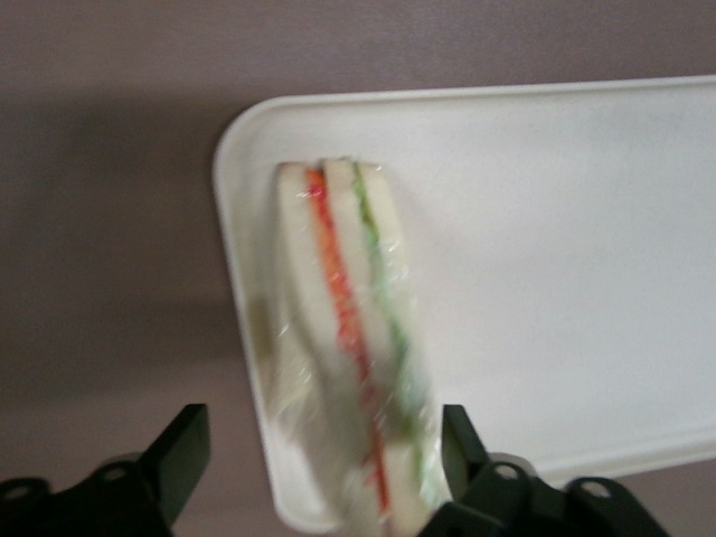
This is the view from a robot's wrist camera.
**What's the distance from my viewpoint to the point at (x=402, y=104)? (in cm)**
19.8 centimeters

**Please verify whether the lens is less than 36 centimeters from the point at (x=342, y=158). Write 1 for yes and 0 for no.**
1

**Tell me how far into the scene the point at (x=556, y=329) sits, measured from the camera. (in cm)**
26.7 centimeters

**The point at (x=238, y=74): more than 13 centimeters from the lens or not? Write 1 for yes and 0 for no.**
1

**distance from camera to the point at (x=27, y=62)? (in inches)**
6.6 inches

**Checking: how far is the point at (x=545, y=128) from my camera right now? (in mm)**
215 millimeters

